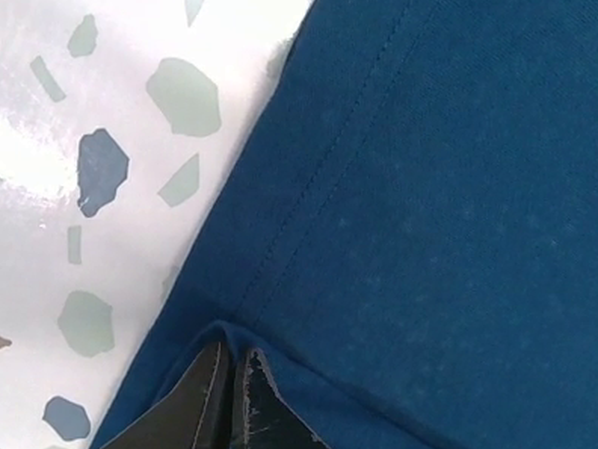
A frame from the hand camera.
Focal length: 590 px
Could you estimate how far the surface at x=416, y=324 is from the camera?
6.8 inches.
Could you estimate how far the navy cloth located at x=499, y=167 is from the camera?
6.3 inches.
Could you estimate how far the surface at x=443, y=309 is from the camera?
6.8 inches.
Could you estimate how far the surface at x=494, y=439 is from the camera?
7.5 inches.
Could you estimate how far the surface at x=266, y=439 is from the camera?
3.4 inches.
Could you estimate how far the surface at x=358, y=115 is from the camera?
5.9 inches.
